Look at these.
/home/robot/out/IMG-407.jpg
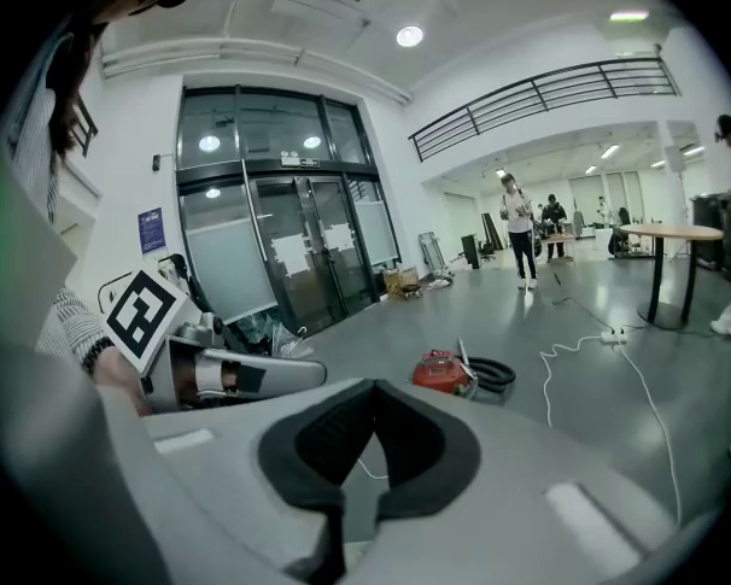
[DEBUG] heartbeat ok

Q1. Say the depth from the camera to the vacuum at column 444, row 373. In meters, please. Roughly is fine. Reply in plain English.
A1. The camera is separated from the vacuum at column 444, row 373 by 0.6 m.

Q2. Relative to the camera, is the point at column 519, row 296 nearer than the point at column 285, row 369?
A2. no

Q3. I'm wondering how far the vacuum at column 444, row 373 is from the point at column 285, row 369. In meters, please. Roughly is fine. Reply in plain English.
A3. Measured in 3D, the distance from the point at column 285, row 369 to the vacuum at column 444, row 373 is 0.7 m.

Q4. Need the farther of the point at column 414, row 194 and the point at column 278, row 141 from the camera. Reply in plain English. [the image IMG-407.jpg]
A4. Depth comparison of the point at column 414, row 194 and the point at column 278, row 141: the farther is the point at column 414, row 194.

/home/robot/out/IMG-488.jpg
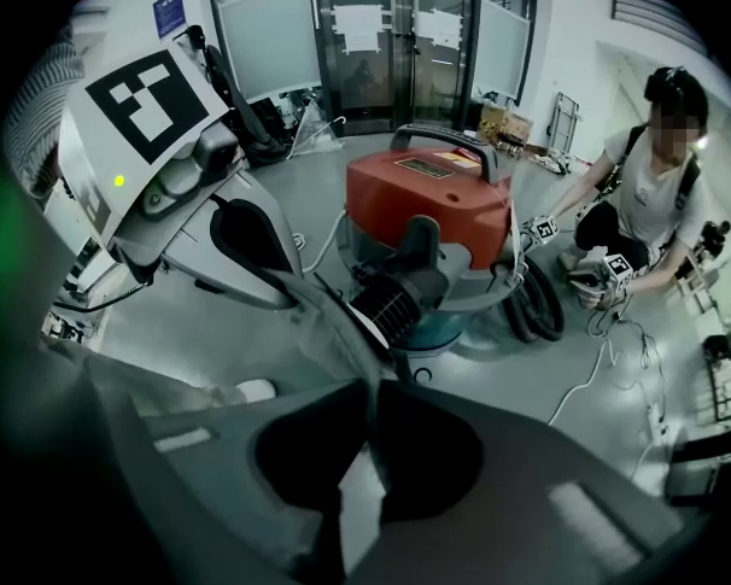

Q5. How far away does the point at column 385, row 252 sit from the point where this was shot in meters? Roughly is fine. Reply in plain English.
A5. In this image, the depth of the point at column 385, row 252 is roughly 0.2 m.

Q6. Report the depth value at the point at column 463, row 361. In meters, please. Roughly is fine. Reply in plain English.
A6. In this image, the depth of the point at column 463, row 361 is roughly 0.5 m.

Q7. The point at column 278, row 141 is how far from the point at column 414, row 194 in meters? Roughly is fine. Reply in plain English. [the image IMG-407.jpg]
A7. As the crow flies, the point at column 414, row 194 to the point at column 278, row 141 is 3.0 m.

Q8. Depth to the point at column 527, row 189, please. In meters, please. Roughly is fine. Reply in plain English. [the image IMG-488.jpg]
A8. As far as I can tell, the point at column 527, row 189 is 1.0 m from the camera.

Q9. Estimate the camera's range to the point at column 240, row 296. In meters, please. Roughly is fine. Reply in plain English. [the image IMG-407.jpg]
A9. Looking through the camera, the point at column 240, row 296 is about 2.2 m away.

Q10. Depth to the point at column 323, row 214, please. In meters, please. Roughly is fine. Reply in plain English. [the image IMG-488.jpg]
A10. Along the camera's viewing axis, the point at column 323, row 214 is 0.9 m out.

